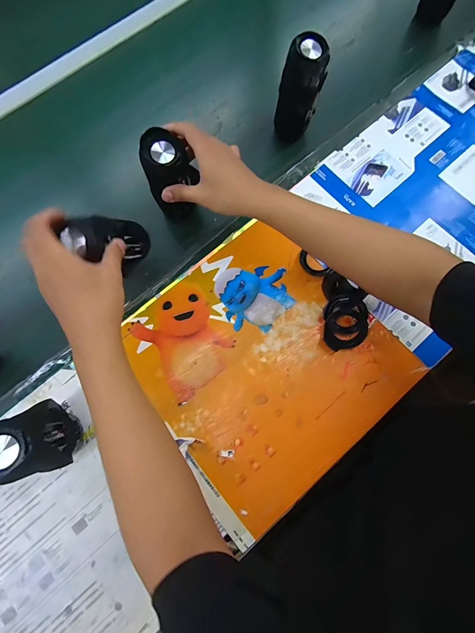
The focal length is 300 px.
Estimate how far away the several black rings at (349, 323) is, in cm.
46.6
